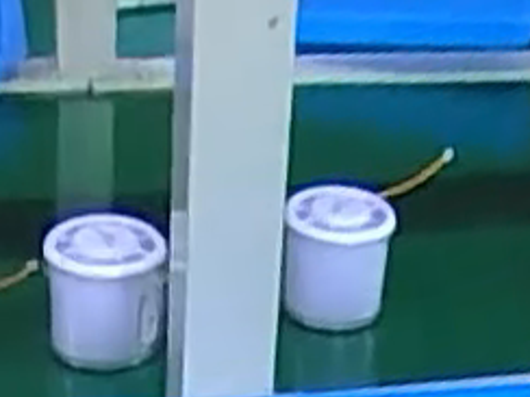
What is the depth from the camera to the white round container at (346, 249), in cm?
75.2
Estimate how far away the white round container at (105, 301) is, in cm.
70.1
